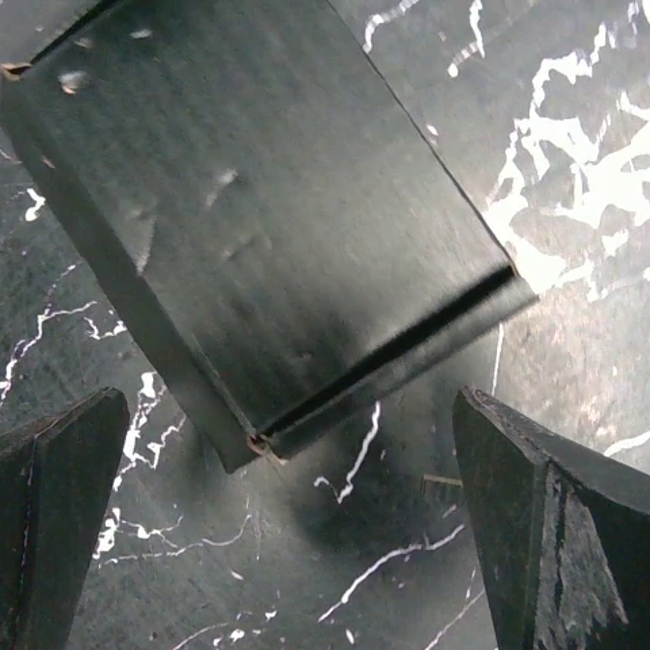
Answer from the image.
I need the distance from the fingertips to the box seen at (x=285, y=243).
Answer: Around 4.0 centimeters.
